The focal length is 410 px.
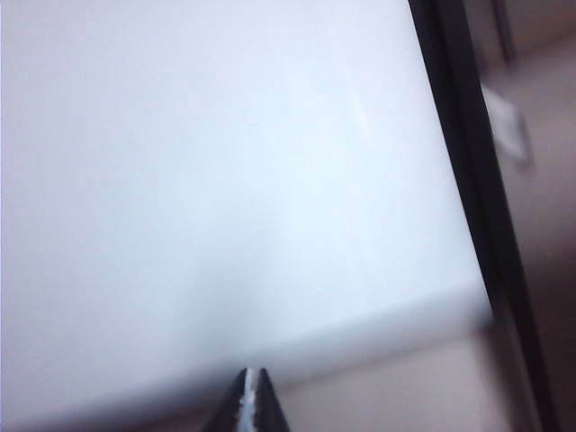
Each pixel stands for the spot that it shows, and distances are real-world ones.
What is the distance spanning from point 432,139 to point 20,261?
47.8 cm

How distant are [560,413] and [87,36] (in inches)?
25.97

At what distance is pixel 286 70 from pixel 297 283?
0.745 ft

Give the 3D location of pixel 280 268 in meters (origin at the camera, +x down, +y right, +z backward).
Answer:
(0.060, -0.014, -0.455)

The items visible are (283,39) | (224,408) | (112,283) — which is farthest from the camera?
(112,283)

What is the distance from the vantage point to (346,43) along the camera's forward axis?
0.35 metres

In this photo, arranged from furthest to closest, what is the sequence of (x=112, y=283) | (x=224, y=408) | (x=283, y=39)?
(x=112, y=283)
(x=283, y=39)
(x=224, y=408)

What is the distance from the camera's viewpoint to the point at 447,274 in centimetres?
44.1

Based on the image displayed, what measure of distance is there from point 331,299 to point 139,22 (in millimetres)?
336

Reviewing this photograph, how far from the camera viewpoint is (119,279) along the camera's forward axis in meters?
0.48

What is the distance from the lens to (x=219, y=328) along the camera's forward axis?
49.7 centimetres

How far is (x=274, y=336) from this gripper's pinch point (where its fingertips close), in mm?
414

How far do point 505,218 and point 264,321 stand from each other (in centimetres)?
28.4

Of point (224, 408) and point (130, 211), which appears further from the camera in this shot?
point (130, 211)

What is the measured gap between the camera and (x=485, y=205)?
39.5 cm

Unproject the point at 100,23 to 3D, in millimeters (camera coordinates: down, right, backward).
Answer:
(-169, -171, -364)

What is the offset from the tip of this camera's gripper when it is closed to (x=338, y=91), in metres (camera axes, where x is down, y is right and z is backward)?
(-0.148, 0.050, -0.273)

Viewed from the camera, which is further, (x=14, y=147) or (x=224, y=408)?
(x=14, y=147)

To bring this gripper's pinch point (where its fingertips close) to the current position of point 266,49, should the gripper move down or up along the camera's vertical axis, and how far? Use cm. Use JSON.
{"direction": "up", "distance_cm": 18.1}

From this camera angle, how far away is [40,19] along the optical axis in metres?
0.37

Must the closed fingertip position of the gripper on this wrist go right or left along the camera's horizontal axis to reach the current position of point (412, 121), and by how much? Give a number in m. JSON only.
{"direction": "right", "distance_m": 0.118}

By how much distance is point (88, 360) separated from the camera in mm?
539

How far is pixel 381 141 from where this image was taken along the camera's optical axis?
386 millimetres

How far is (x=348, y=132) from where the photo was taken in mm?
385

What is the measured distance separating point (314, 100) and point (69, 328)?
41.6cm

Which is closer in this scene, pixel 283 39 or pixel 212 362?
pixel 283 39

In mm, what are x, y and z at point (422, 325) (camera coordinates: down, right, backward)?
(127, 148, -470)
